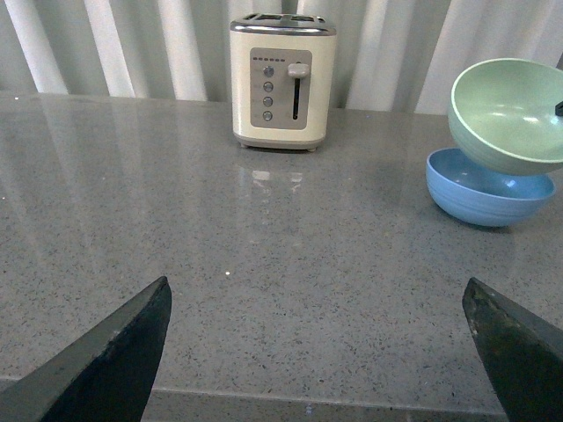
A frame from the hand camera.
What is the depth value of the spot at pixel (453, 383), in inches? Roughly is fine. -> The spot at pixel (453, 383) sits about 9 inches away.
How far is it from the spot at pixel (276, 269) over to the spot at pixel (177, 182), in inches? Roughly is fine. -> Looks like 9 inches.
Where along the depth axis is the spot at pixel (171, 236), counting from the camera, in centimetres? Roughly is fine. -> Maybe 37 centimetres.
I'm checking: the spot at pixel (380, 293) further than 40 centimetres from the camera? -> nope
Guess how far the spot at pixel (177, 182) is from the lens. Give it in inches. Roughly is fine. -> Around 19 inches.
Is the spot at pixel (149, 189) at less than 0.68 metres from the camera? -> yep
